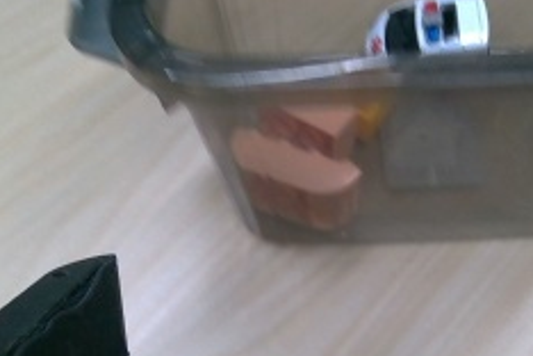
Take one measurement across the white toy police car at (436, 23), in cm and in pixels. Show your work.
Physical size ≈ 5.8 cm
Edge pixels: (374, 23), (488, 23)
Apparent size = 488 − 374 = 114 px
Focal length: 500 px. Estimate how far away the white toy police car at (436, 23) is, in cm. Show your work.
Distance from the camera = focal length × physical size / apparent size = 500 × 5.8 / 114 = 25.4 cm
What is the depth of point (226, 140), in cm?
16.2
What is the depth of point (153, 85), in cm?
12.9
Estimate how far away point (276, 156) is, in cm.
16.9
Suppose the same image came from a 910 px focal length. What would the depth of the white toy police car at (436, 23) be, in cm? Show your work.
Distance from the camera = focal length × physical size / apparent size = 910 × 5.8 / 114 = 46.3 cm
